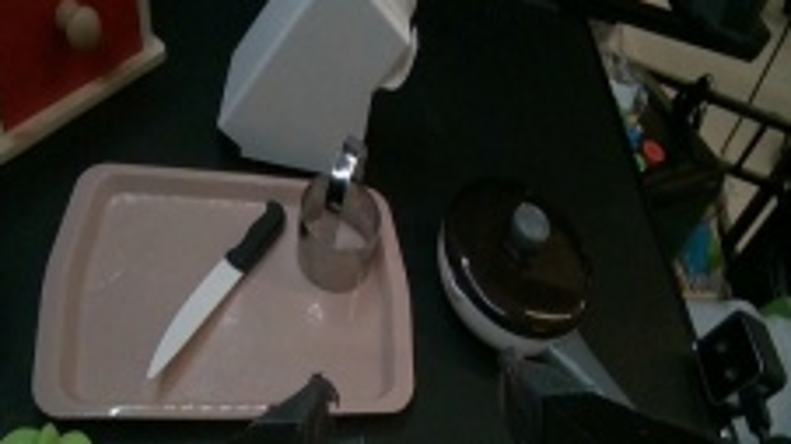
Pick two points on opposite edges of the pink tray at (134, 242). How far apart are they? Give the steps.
Actual span: about 23.0 cm
Edge pixels: (44, 288), (407, 302)
Span in the image = sqrt((407 - 44)^2 + (302 - 288)^2) = 363 px
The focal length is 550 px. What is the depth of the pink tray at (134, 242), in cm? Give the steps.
Depth = focal length * actual span / span in the image = 550 * 23.0 / 363 = 34.8 cm
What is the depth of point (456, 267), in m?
0.38
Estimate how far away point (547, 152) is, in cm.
53.8
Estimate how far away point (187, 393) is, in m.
0.33
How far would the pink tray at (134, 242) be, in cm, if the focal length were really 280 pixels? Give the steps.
Depth = focal length * actual span / span in the image = 280 * 23.0 / 363 = 17.7 cm
